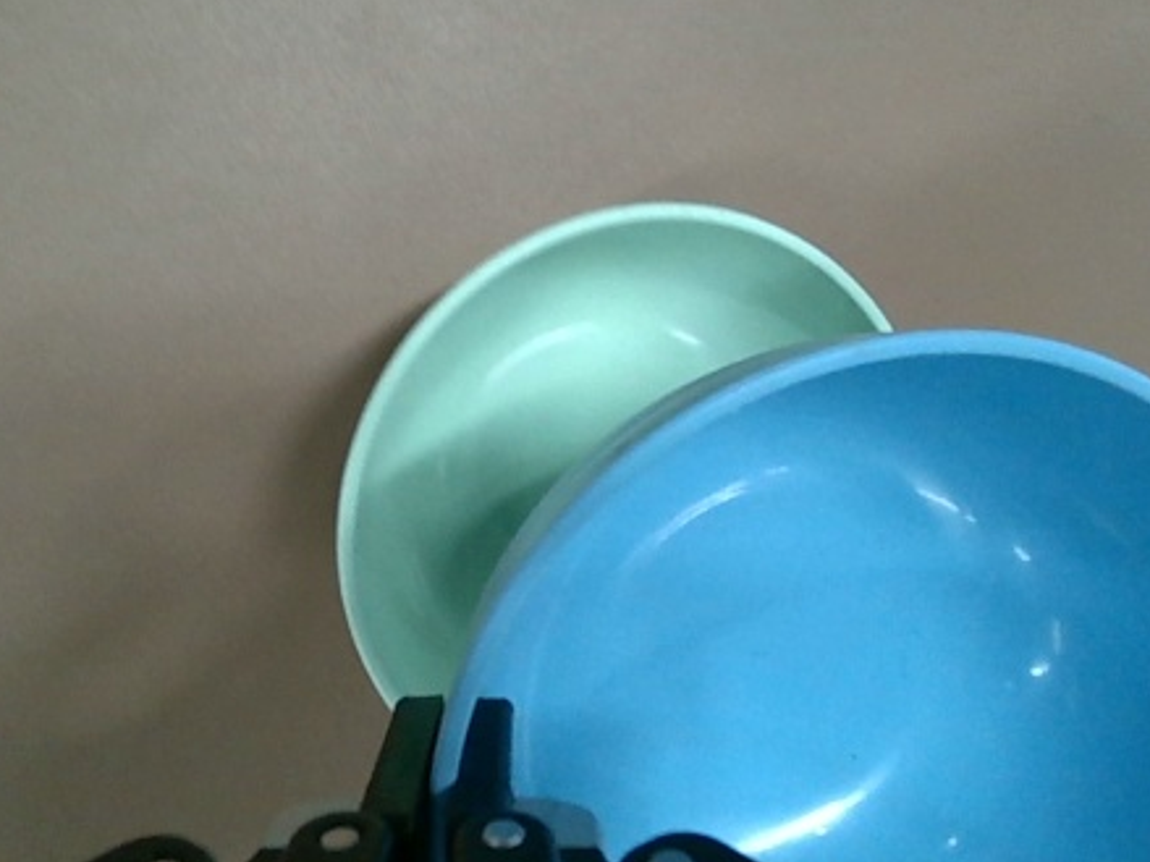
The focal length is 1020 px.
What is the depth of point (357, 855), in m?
0.11
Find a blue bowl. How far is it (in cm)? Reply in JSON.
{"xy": [931, 617], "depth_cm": 17.1}
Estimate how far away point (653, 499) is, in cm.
16.5
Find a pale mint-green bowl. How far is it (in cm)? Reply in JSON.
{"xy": [627, 302], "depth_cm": 23.5}
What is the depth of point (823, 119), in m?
0.27
